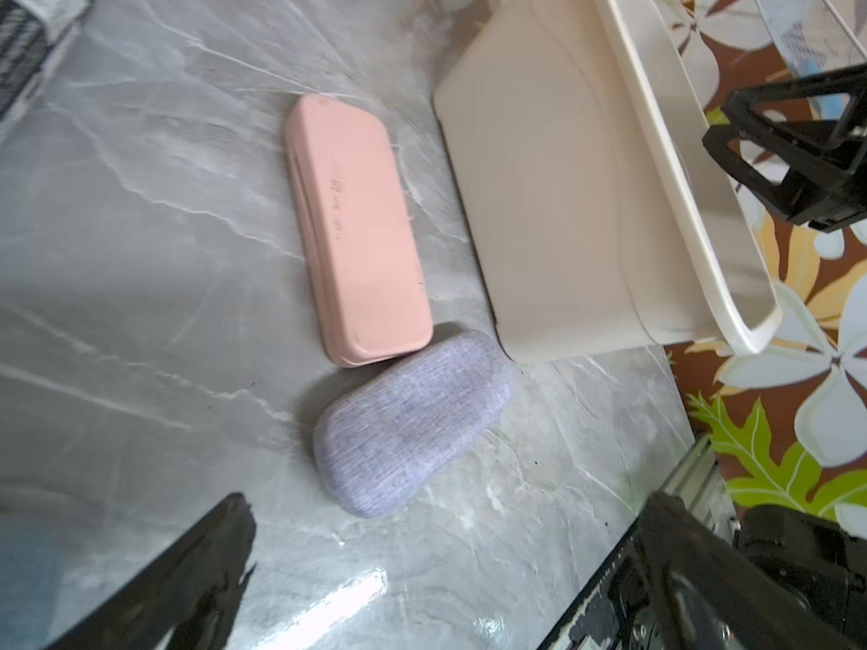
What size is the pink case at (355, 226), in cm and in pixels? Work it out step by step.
Physical size ≈ 16.2 cm
Edge pixels: (329, 98), (383, 359)
Apparent size = √((383 - 329)² + (359 - 98)²) = 267 px
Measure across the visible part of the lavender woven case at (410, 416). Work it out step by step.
Physical size ≈ 6.2 cm
Edge pixels: (378, 377), (449, 462)
Apparent size = √((449 - 378)² + (462 - 377)²) = 111 px
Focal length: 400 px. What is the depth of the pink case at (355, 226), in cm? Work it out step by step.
Depth = focal length · physical size / apparent size = 400 · 16.2 / 267 = 24.3 cm
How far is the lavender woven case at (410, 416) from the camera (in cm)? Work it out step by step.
Depth = focal length · physical size / apparent size = 400 · 6.2 / 111 = 22.3 cm
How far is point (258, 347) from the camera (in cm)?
21.1
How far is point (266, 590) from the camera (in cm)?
18.3
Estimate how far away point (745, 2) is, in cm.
57.9
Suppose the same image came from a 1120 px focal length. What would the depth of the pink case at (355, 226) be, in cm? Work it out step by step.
Depth = focal length · physical size / apparent size = 1120 · 16.2 / 267 = 68.0 cm
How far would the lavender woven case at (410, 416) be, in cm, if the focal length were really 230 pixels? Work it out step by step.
Depth = focal length · physical size / apparent size = 230 · 6.2 / 111 = 12.8 cm
